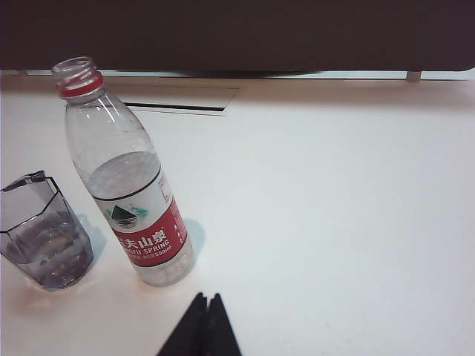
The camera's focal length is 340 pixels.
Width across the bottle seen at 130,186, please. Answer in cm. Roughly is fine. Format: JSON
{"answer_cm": 6}
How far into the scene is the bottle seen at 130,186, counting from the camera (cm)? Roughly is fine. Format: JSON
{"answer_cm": 27}
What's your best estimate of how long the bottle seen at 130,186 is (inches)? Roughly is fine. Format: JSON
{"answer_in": 9}
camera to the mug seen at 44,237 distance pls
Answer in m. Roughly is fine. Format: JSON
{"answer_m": 0.32}
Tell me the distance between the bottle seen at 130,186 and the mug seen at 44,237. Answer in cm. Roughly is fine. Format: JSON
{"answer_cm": 13}
